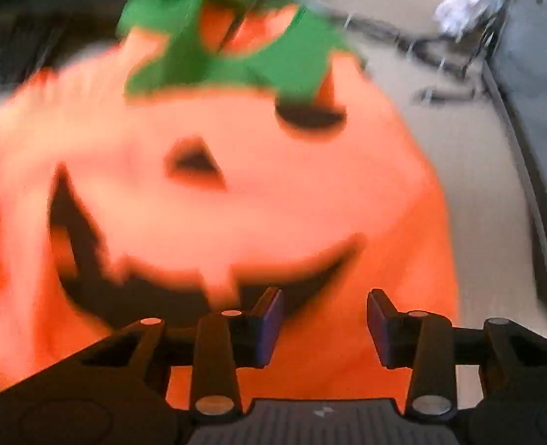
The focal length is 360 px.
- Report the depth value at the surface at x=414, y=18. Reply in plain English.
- The camera sees the surface at x=414, y=18 at a depth of 45.9cm.
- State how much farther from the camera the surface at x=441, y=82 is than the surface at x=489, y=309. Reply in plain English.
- Relative to the surface at x=489, y=309, the surface at x=441, y=82 is further back by 18.6cm.
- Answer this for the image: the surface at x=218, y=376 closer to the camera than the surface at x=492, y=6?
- Yes.
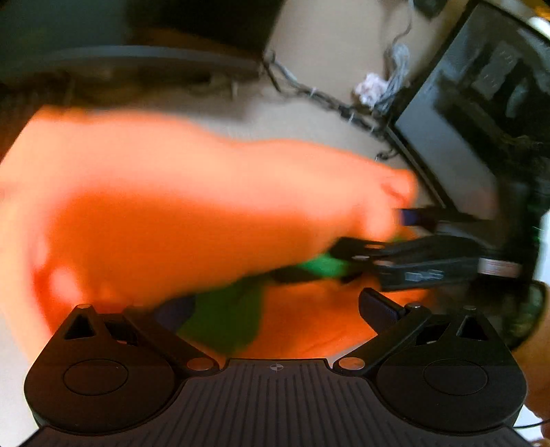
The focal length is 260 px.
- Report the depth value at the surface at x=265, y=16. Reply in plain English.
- The camera sees the surface at x=265, y=16 at a depth of 18.4cm.
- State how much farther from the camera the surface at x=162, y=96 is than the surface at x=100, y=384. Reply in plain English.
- Relative to the surface at x=100, y=384, the surface at x=162, y=96 is further back by 27.1cm.
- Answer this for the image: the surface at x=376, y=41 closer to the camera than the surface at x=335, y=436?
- No.
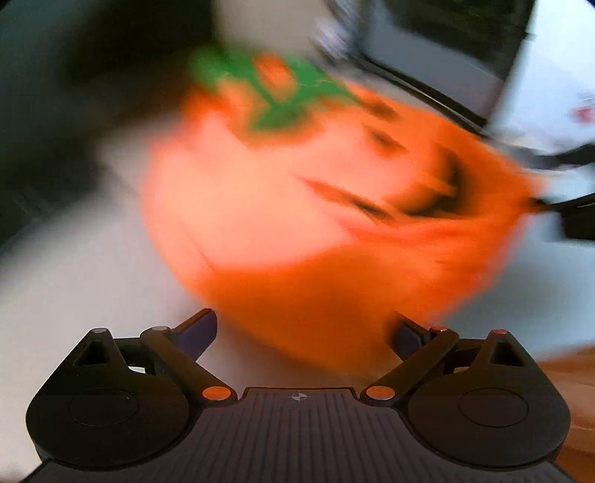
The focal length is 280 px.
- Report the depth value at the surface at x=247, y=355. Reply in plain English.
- The camera sees the surface at x=247, y=355 at a depth of 17.3cm.
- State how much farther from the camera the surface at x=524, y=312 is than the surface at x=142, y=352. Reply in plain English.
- Relative to the surface at x=142, y=352, the surface at x=524, y=312 is further back by 11.8cm.
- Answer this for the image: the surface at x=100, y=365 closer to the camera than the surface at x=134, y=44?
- Yes.
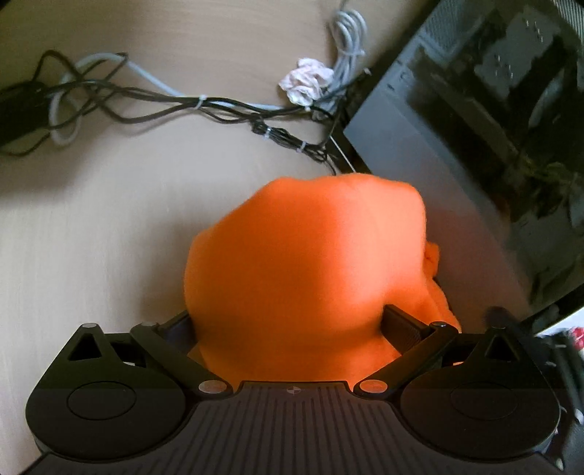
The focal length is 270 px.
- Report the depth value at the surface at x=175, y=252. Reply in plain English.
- The camera sees the surface at x=175, y=252 at a depth of 20.4cm.
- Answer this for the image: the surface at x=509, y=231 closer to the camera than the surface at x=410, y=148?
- Yes.
